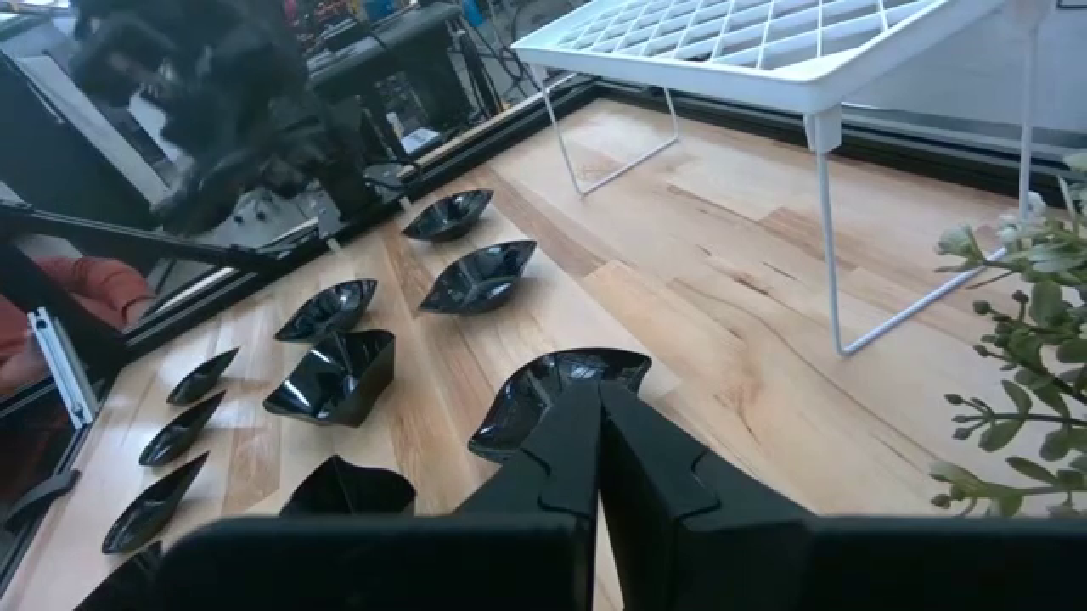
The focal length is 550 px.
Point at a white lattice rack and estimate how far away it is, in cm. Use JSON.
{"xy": [775, 53], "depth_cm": 25.4}
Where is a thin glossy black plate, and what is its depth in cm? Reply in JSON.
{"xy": [478, 280], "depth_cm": 47.3}
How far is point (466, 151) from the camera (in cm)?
77.4
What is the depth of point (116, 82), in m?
0.401
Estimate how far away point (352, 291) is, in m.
0.565
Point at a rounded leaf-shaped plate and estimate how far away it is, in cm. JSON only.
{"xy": [333, 308], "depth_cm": 55.4}
